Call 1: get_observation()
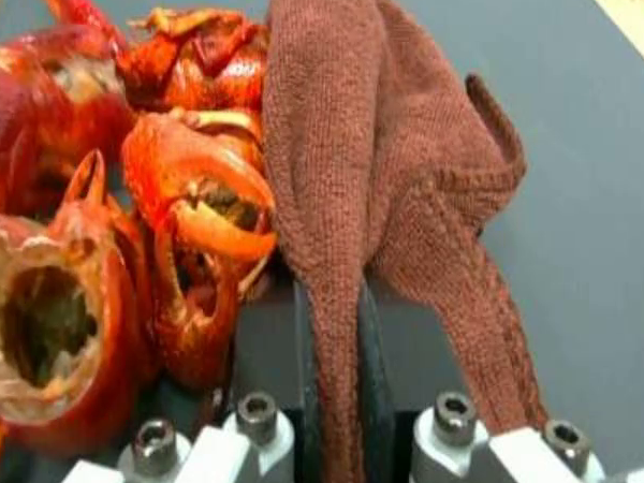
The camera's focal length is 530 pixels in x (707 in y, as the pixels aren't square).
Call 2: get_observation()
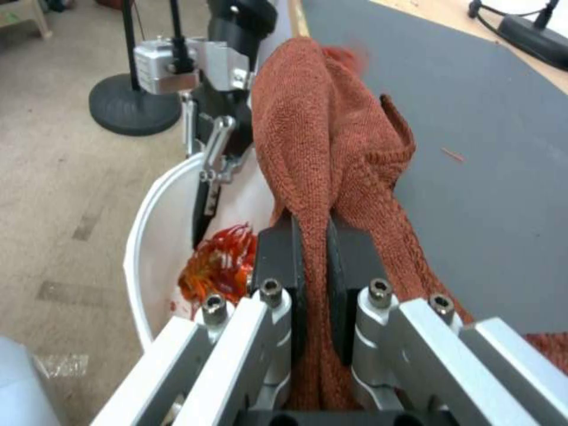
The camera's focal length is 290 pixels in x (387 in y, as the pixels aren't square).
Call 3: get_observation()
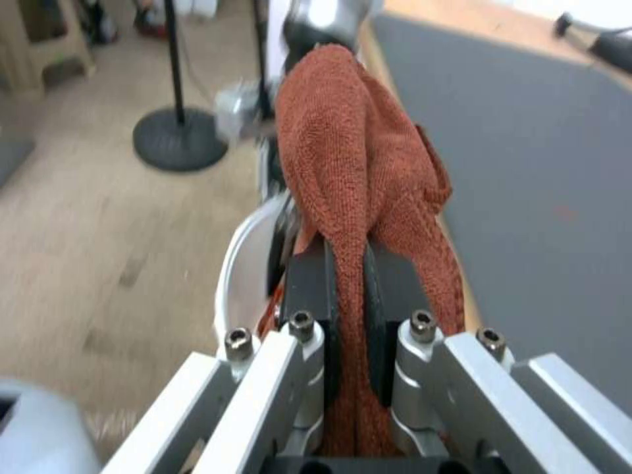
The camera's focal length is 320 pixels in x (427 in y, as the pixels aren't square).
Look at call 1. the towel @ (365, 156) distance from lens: 0.136 m
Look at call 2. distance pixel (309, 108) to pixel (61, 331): 0.952 m
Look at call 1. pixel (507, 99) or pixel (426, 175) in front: pixel (426, 175)
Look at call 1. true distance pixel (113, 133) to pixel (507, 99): 0.206 m
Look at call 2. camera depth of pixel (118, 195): 1.106 m
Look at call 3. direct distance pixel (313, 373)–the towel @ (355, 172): 0.064 m
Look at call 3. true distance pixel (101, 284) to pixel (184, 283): 0.242 m
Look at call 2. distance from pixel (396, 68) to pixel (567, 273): 0.211 m
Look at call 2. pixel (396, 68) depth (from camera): 0.316 m
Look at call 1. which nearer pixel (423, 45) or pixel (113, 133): pixel (113, 133)
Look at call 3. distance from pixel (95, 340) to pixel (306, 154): 0.998 m
